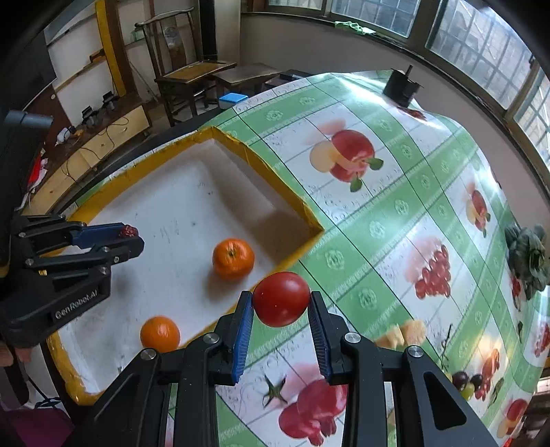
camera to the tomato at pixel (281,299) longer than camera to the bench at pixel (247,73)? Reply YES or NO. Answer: NO
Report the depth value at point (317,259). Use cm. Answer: 20.5 centimeters
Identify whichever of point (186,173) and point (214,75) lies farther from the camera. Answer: Point (214,75)
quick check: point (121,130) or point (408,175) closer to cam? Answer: Point (408,175)
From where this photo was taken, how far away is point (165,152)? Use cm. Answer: 20.1 centimeters
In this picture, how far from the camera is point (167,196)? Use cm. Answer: 21.2 centimeters
